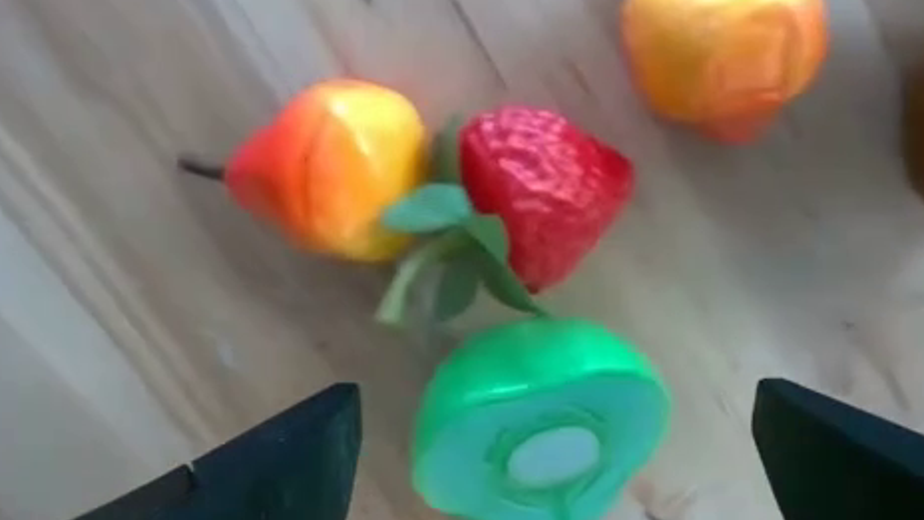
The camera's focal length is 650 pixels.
(1) From this vantage point, how far off is the strawberry?
Solution: 10.0 cm
(2) In the real world, how wide is the orange-red pear?
Solution: 2.9 cm
(3) Tell me the distance from the viewpoint to the orange-red pear.
Solution: 9.8 cm
